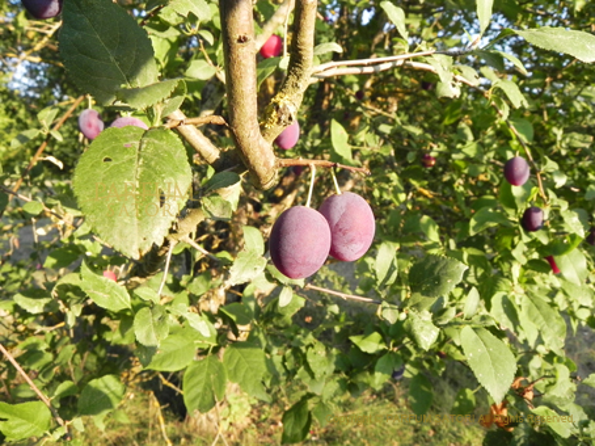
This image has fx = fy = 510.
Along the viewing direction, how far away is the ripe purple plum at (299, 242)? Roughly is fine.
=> 32 cm
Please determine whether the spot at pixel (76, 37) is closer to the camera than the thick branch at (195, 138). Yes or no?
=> yes
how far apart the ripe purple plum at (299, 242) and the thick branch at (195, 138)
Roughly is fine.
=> 9 cm
